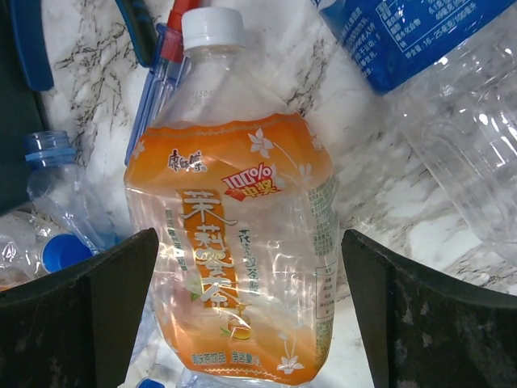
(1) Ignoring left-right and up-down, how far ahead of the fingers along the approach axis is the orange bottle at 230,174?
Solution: approx. 1.3 centimetres
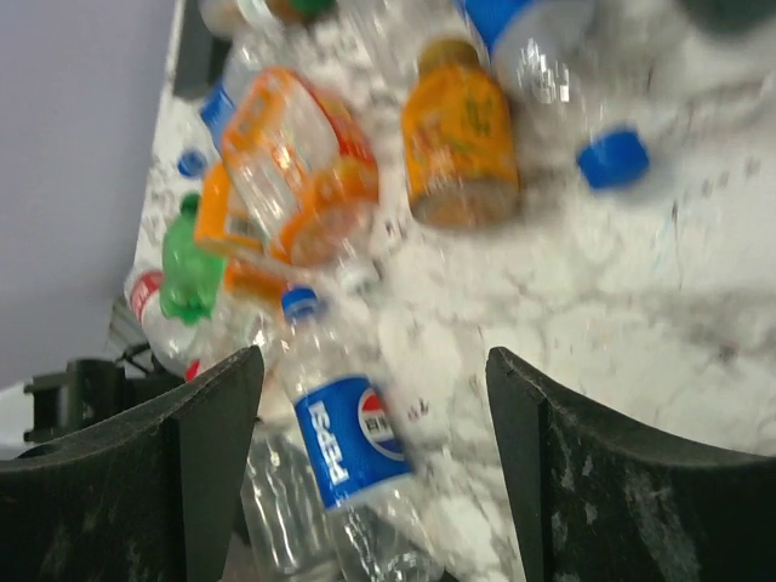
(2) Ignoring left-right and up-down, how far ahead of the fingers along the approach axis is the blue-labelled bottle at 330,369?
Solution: approx. 13.0 centimetres
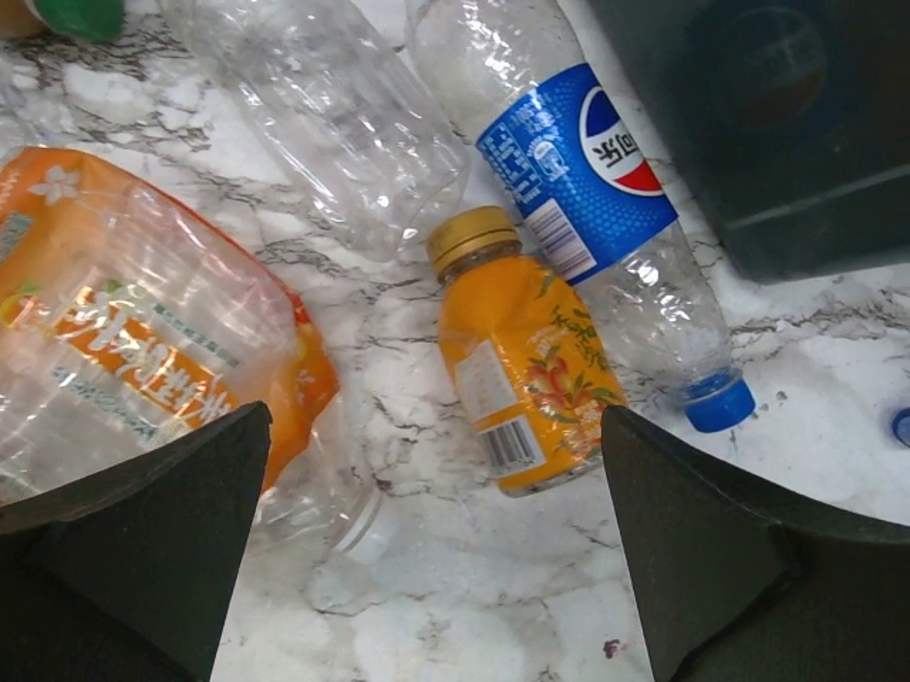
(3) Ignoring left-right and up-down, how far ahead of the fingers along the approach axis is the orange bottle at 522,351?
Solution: approx. 5.3 centimetres
